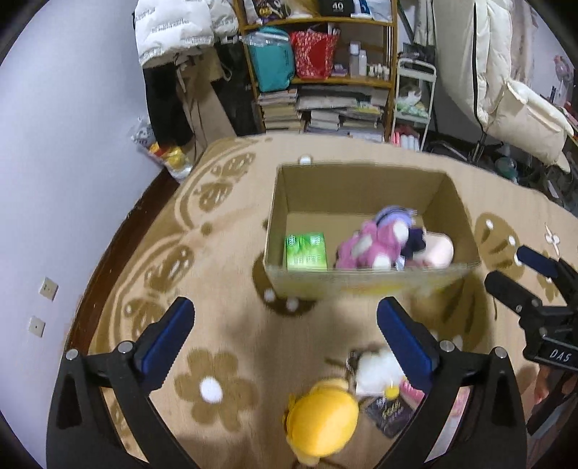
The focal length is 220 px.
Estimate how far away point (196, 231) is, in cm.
37.1
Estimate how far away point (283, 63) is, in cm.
76.5
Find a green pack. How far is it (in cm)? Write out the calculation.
Pixel: (306, 249)
Opposite edges: (286, 253), (325, 250)
Size in the image = √((325 − 286)² + (253 − 250)²) = 39 px
Actual size ≈ 5.1 cm
Distance from the camera = focal length × actual size / size in the image = 220 × 5.1 / 39 = 28.8 cm
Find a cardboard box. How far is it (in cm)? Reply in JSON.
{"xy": [328, 199], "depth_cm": 32.1}
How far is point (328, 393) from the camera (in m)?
0.193
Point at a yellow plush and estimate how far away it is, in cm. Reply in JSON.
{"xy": [320, 422], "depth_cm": 16.2}
